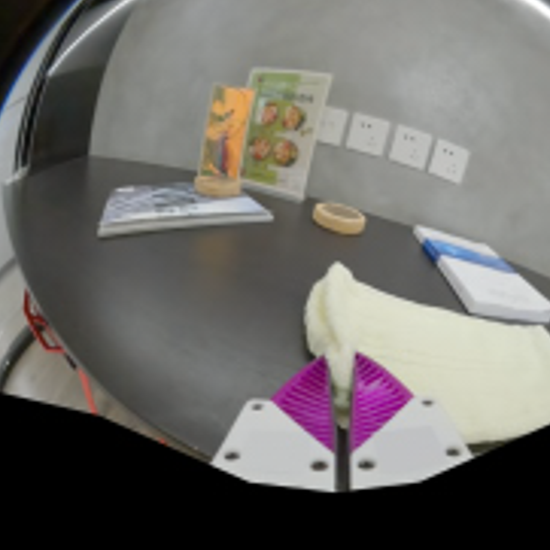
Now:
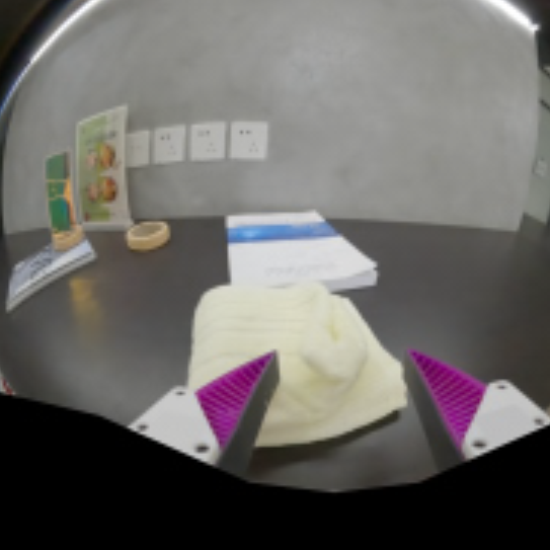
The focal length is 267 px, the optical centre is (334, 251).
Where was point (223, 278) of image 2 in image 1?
[447, 286]
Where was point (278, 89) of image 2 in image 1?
[481, 123]
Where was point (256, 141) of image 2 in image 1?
[456, 164]
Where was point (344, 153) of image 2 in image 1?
[519, 200]
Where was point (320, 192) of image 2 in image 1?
[493, 229]
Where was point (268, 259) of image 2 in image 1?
[483, 280]
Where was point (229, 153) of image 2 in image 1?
[429, 166]
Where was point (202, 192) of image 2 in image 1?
[390, 194]
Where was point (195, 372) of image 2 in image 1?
[512, 369]
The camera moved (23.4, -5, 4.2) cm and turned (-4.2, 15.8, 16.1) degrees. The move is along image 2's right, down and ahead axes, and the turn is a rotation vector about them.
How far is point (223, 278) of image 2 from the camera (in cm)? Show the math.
In image 1: (447, 286)
Lens distortion: too large to triangulate
Depth by eye: about 37.4 cm
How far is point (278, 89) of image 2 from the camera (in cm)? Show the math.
In image 1: (481, 123)
Lens distortion: too large to triangulate
Depth by eye: about 51.8 cm
